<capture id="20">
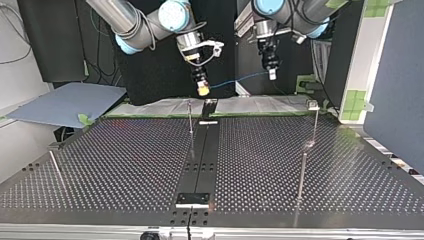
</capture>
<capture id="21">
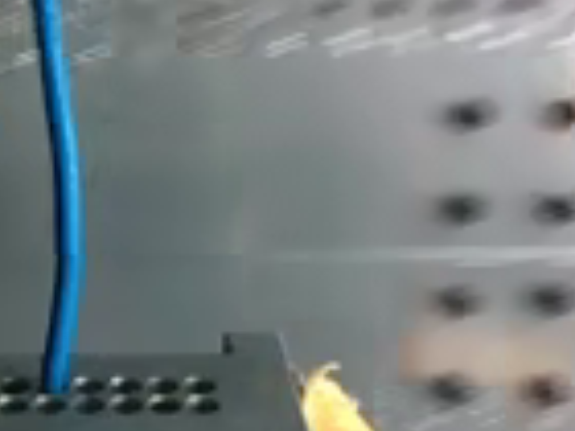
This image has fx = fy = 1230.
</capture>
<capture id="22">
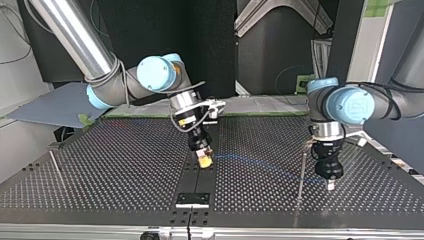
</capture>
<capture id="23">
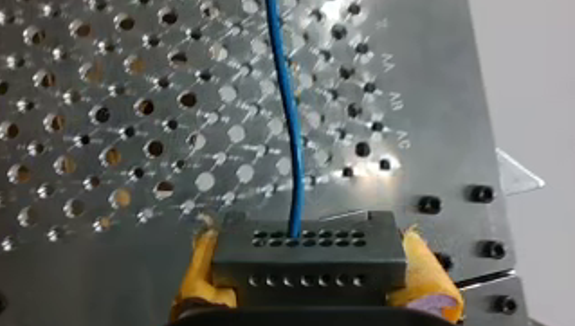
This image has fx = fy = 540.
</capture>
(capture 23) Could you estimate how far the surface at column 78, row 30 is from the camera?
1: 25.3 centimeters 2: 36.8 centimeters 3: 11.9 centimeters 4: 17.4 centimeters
1: 25.3 centimeters
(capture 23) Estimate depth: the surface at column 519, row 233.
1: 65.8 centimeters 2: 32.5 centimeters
2: 32.5 centimeters
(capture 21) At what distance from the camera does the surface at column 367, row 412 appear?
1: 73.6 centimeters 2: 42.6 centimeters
2: 42.6 centimeters
